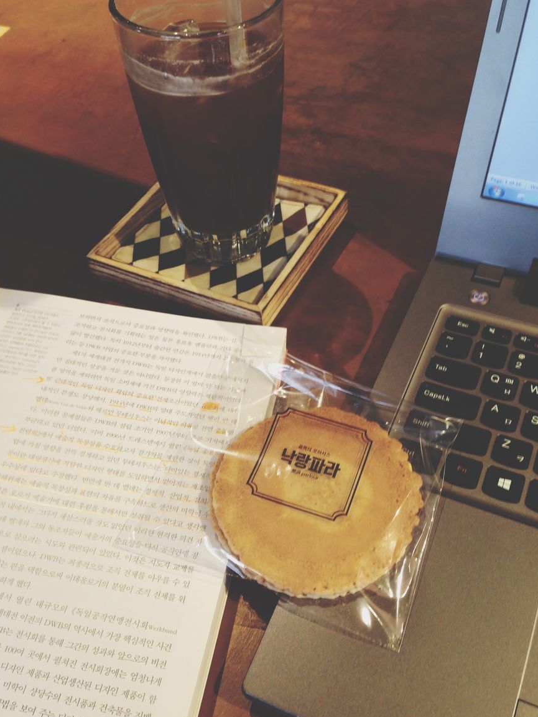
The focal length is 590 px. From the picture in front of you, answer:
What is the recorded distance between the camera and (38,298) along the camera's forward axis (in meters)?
0.54

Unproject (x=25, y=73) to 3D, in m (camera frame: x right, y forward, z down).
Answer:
(-0.35, 0.84, -0.41)

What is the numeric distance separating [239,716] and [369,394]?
0.23 metres

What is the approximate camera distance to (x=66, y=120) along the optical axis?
0.77m

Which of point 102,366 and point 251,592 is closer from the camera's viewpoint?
point 251,592

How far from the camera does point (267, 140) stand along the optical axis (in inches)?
19.9

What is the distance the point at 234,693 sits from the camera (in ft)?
1.14

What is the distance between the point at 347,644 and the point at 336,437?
0.13 m

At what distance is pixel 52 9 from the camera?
0.98 metres

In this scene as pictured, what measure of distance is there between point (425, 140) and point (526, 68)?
0.30 metres

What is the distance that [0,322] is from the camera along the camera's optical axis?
527 mm

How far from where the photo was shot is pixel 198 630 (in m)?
0.35

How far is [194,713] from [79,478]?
172 millimetres

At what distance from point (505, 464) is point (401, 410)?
0.08m

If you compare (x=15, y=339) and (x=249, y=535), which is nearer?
(x=249, y=535)

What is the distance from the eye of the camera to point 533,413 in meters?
0.41

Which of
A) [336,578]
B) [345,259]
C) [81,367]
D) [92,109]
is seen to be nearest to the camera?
[336,578]

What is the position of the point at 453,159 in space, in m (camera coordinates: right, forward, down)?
(0.21, 0.67, -0.23)

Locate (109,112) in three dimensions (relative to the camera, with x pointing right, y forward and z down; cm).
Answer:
(-21, 78, -32)

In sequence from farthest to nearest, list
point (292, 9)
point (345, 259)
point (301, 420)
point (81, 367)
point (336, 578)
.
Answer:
point (292, 9) > point (345, 259) > point (81, 367) > point (301, 420) > point (336, 578)

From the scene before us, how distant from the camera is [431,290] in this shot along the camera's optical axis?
0.50 meters

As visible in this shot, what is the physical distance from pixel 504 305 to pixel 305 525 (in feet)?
0.85
